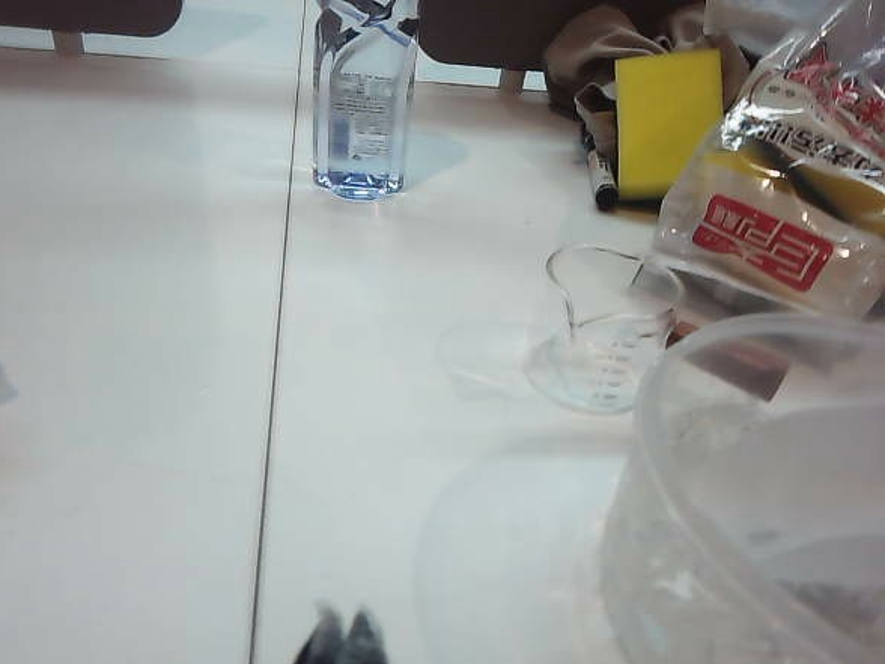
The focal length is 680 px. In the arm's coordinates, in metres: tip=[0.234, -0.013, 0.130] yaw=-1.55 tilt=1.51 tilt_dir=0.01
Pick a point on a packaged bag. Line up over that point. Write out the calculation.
Packaged bag: at (780, 181)
Where the gripper would land: below the picture
Gap right in the picture ≈ 0.192 m
Gap up in the picture ≈ 0.282 m
Picture right, in the arm's axes = (cos(yaw), sin(yaw)) = (cos(-1.55), sin(-1.55)) = (0.021, -1.000)
Picture up, in the arm's axes = (-sin(yaw), cos(yaw)) = (1.000, 0.021)
Move = gap right * picture right + gap up * picture up = 0.192 * (0.021, -1.000) + 0.282 * (1.000, 0.021) = (0.286, -0.186) m
Goal = tip + move = (0.234, -0.013) + (0.286, -0.186) = (0.520, -0.199) m
Distance to move = sqrt(0.286^2 + (-0.186)^2) = 0.341 m
Lined up to begin with (within 0.02 m)? 0.341 >= 0.02, so no
